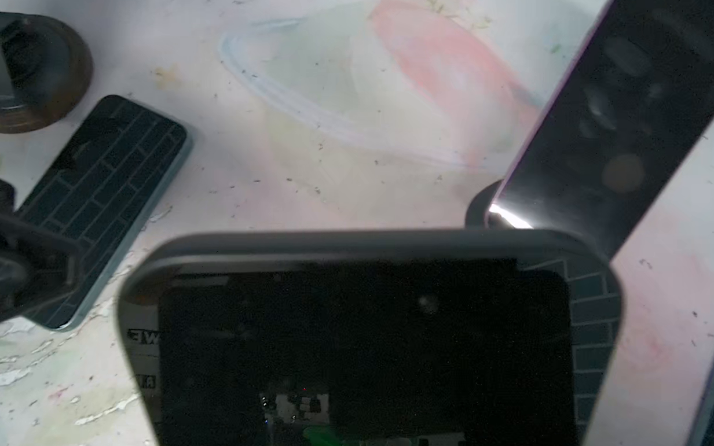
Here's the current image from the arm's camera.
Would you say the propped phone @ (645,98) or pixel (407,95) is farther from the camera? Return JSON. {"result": "pixel (407,95)"}
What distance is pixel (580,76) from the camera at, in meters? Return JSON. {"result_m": 0.202}
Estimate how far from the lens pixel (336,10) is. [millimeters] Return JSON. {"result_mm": 350}
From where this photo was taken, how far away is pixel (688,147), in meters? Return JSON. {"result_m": 0.194}
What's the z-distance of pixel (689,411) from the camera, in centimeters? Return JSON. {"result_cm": 24.1}
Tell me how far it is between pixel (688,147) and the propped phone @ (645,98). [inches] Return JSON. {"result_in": 1.2}
